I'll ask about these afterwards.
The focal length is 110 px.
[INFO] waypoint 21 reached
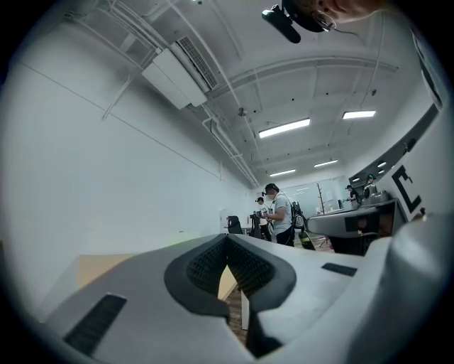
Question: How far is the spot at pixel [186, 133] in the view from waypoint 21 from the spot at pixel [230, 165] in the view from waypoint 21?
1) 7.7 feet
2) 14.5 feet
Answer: 1

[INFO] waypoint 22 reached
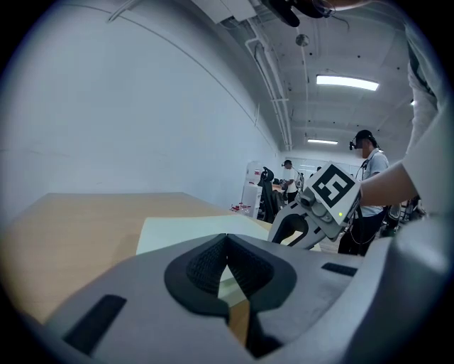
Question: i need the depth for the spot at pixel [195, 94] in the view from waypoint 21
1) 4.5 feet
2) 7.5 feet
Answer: 1

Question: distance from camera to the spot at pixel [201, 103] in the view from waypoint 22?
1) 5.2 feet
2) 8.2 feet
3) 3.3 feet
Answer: 3

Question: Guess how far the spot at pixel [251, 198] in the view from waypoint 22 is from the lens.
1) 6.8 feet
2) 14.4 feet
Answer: 1

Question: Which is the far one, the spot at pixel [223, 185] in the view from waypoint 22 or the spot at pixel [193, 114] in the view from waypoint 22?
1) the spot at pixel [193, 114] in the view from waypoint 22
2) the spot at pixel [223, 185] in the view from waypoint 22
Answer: 2

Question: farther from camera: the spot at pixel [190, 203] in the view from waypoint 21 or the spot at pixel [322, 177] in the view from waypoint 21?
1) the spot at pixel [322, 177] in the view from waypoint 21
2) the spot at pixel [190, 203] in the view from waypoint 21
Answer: 1

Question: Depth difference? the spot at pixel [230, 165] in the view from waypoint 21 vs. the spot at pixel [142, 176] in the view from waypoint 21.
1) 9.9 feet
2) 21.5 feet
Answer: 1

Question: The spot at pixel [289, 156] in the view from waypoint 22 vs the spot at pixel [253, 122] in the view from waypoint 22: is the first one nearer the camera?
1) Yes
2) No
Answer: 2

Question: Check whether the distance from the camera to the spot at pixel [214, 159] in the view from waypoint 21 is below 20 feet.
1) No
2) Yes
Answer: 2

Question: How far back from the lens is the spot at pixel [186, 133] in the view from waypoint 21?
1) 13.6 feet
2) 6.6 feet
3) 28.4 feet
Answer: 2

